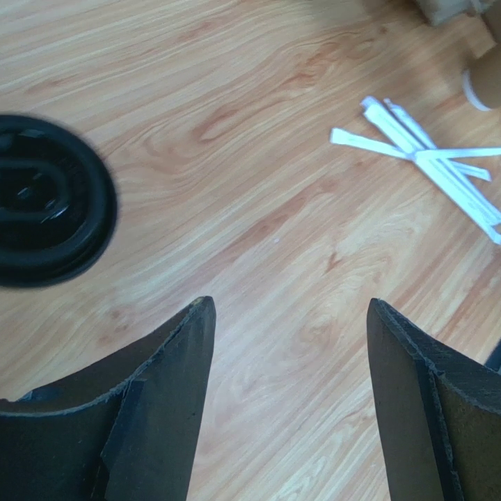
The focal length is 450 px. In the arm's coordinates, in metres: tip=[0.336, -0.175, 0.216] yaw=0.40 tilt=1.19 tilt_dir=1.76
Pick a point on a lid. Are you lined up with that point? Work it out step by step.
Lid: at (14, 199)
Spot straight below the gripper: (156, 346)
Error right in the picture ≈ -0.094 m
Error up in the picture ≈ 0.057 m
Picture right, in the arm's axes = (cos(yaw), sin(yaw)) = (cos(0.40), sin(0.40)) = (0.921, 0.389)
Picture up, in the arm's axes = (-sin(yaw), cos(yaw)) = (-0.389, 0.921)
Move = error right * picture right + error up * picture up = -0.094 * (0.921, 0.389) + 0.057 * (-0.389, 0.921) = (-0.109, 0.016) m
Target = tip + move = (0.336, -0.175) + (-0.109, 0.016) = (0.227, -0.159) m
Length of the move = sqrt((-0.109)^2 + 0.016^2) = 0.110 m
Lined up (within 0.02 m)? 0.110 >= 0.02, so no
